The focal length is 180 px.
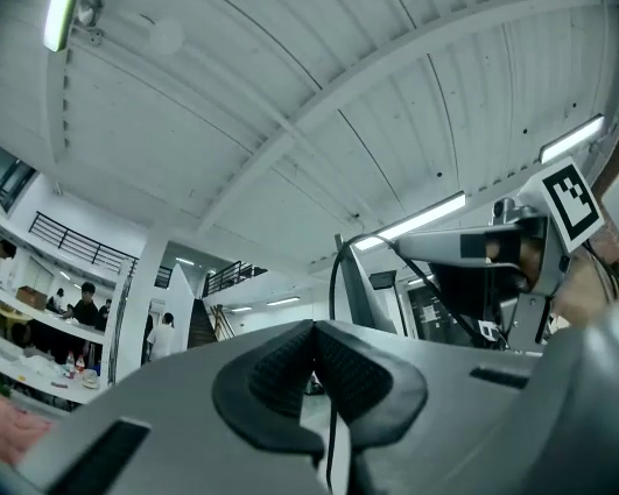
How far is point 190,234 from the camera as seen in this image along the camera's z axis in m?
1.838

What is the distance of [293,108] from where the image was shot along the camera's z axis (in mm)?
1004

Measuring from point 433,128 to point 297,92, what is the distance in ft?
3.615

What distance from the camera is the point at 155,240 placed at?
1498 mm

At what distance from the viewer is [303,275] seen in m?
3.153

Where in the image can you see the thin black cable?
(329, 455)

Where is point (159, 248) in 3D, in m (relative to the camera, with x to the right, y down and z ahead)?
(-1.554, 0.030, 1.507)

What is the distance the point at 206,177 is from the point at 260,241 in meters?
1.232

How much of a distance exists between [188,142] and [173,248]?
22.056 ft

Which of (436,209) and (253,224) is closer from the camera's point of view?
(436,209)

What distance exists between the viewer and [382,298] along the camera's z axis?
11.179 feet

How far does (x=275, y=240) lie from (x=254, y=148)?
1.432 m

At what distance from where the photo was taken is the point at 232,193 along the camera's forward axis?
4.672ft

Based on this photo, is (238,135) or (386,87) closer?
(386,87)

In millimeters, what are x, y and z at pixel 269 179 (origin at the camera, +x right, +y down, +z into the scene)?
(-371, -627, 1545)

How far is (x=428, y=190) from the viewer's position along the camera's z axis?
1.700 metres

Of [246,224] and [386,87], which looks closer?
[386,87]

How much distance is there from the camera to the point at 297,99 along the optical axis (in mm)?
947
